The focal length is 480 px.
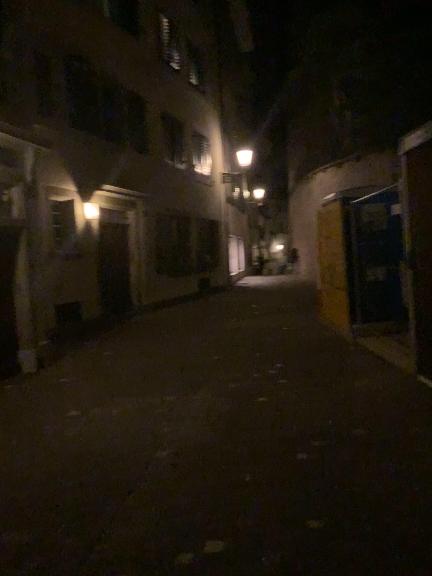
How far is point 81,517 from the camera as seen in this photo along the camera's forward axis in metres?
2.88

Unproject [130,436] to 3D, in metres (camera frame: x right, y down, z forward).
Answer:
(-0.71, 1.30, 4.05)

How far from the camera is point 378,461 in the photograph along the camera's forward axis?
3.30 metres

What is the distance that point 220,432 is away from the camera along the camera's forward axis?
13.2 feet

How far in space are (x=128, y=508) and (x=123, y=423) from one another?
1432 millimetres

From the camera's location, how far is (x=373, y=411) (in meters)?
4.22

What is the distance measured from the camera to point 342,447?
3.55m

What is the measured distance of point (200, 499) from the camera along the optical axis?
9.80ft

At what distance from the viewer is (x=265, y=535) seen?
2.57 m

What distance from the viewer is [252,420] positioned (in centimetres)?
423

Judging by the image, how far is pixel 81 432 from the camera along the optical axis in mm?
4156

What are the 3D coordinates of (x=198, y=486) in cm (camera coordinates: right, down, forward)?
(-11, 134, 316)

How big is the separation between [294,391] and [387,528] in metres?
2.44

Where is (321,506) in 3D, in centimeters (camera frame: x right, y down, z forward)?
(62, 131, 281)
